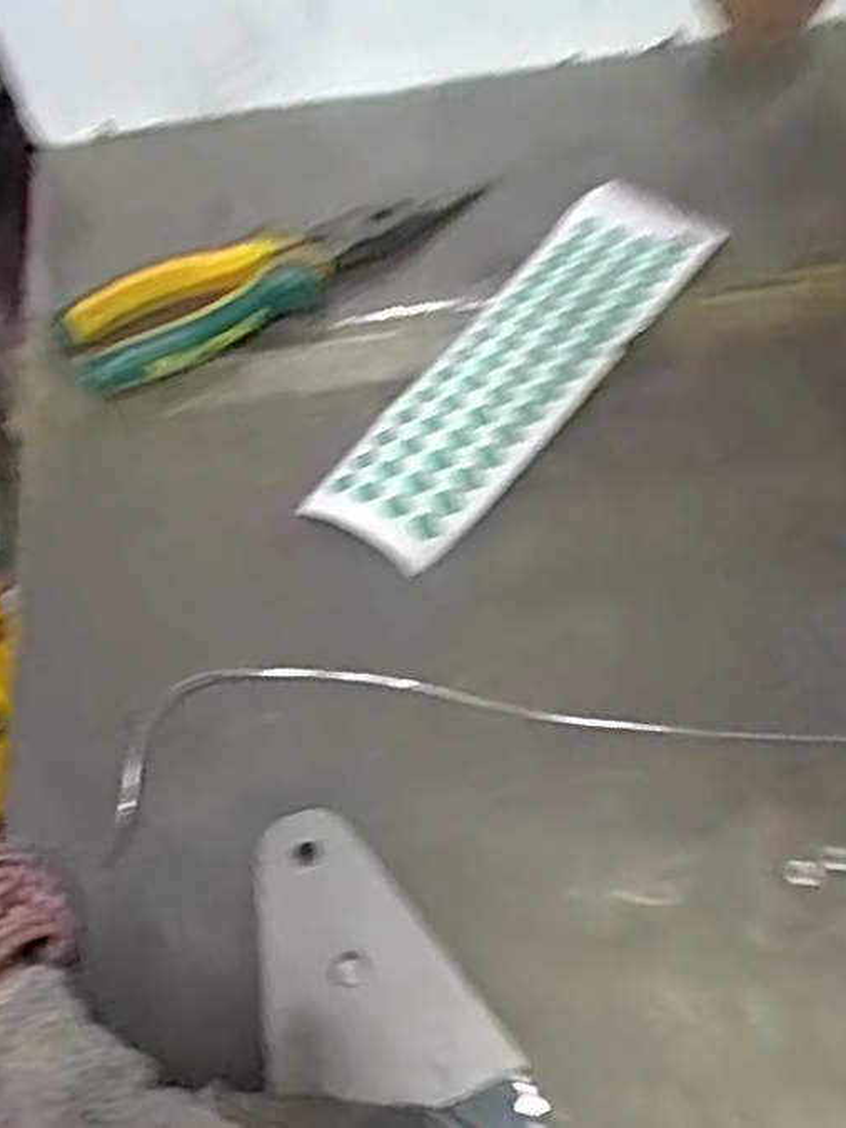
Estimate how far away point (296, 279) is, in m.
0.440
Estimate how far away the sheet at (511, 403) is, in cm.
42.4
